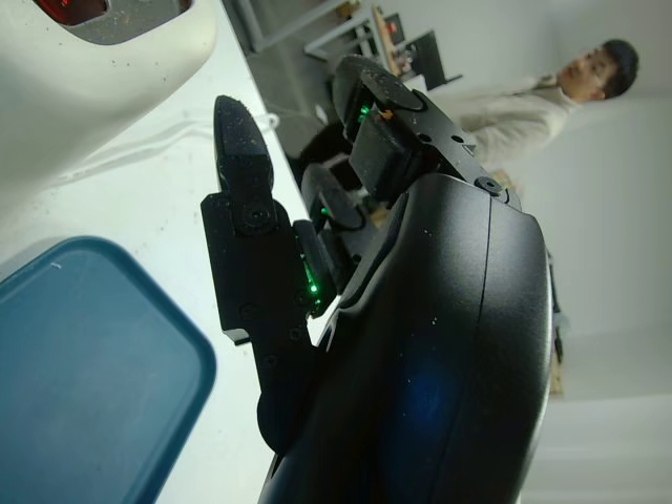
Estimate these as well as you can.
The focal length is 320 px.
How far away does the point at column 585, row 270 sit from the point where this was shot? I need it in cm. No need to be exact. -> 312 cm
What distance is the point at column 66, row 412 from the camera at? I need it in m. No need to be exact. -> 0.18 m
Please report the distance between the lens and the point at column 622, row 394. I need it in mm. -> 3105 mm
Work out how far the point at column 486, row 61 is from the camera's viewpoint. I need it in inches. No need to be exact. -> 131 in
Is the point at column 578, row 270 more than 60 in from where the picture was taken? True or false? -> True
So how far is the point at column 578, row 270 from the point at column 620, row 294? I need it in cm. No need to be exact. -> 46 cm
